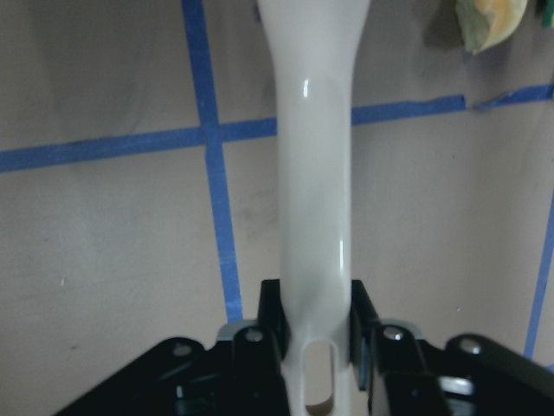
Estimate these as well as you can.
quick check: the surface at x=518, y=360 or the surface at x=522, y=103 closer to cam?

The surface at x=518, y=360

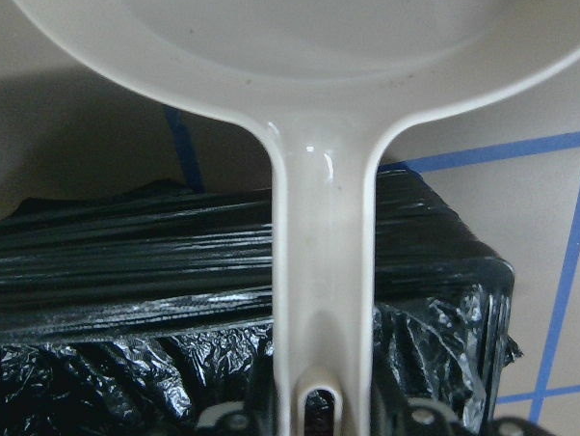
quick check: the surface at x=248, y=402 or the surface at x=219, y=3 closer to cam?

The surface at x=248, y=402

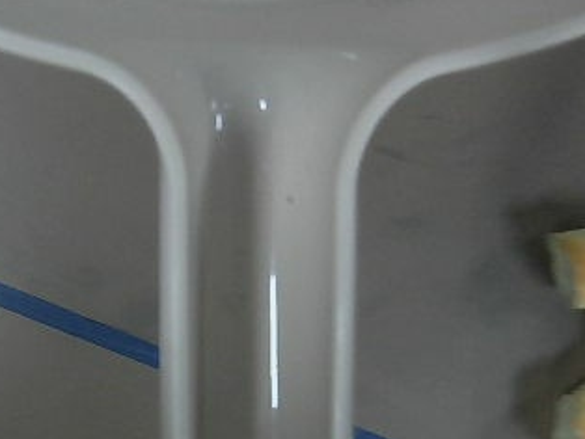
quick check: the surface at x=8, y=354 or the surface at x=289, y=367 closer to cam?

The surface at x=289, y=367

